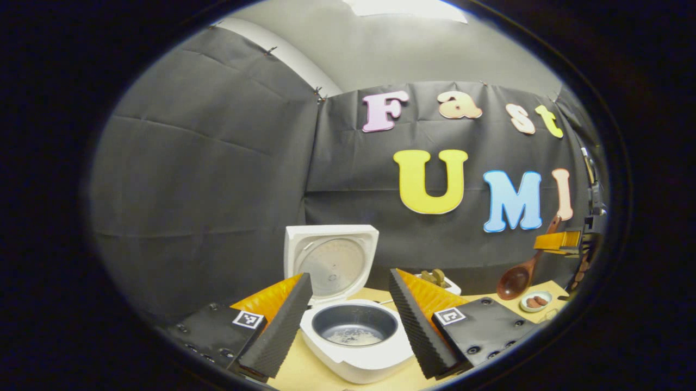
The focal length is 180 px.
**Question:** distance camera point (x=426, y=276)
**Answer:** 54 cm

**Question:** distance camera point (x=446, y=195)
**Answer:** 68 cm

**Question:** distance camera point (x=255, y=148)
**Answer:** 71 cm

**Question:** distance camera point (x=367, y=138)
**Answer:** 92 cm

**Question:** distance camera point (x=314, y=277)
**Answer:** 38 cm

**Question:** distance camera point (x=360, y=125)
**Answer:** 97 cm

